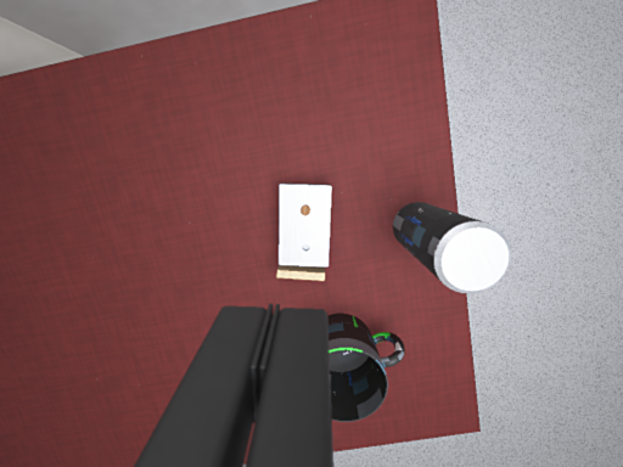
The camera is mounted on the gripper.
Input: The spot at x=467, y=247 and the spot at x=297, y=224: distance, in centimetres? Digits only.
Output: 16.3
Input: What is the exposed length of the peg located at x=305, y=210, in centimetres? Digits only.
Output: 0.9
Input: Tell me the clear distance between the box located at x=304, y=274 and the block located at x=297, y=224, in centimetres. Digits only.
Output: 0.4
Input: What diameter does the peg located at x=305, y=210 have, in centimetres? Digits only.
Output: 1.1
